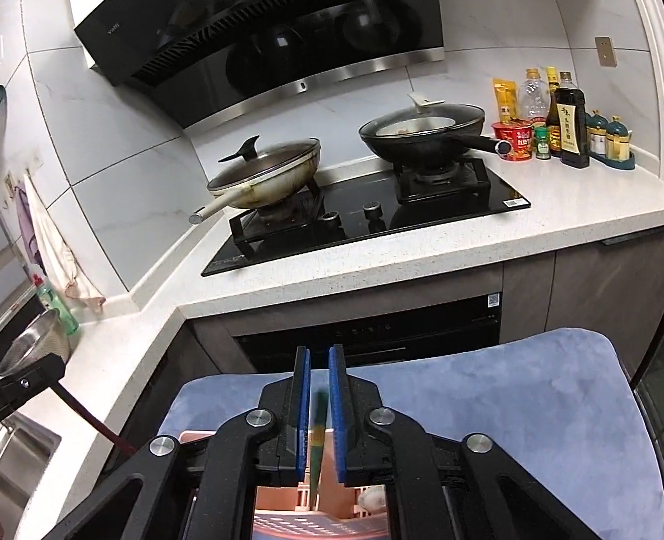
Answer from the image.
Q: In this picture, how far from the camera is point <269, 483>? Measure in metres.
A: 0.065
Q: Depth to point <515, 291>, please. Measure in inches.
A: 21.4
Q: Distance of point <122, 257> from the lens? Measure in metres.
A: 0.648
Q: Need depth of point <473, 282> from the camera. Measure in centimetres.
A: 54.3
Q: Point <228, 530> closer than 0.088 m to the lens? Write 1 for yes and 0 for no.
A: 1
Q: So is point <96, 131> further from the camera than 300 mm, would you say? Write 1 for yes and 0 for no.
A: 1
